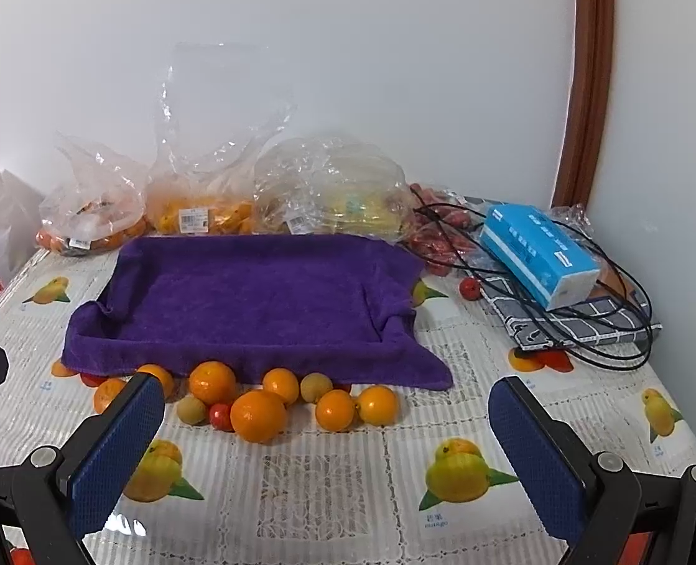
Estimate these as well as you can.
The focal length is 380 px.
### Depth estimate for point 198,326, please.
38.9 cm.

### Which sits in front relative to the camera, point 428,480 or point 168,514?
Point 168,514.

### From where this photo was taken, how far away is point 283,433?
29.6 cm.

### Tell me the distance between point 481,360 and point 198,326.
29.8 cm.

### I'm trying to tell which is farther from the camera, point 470,564 or point 229,362.
Point 229,362.

